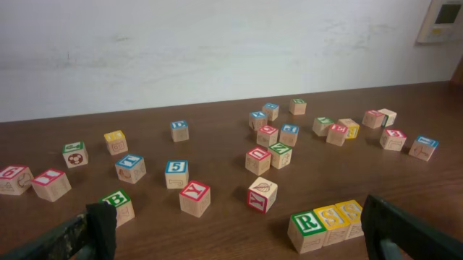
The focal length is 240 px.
Q: In photo terms, if a rope tied to the yellow-faced cube @ [349, 208] is pulled leftwards, does the yellow-faced cube @ [349, 208] move away from the centre or toward the centre?
A: toward the centre
Q: If I add a logo on one half, which half keeps it off the yellow-faced cube @ [349, 208], left or right?
A: left
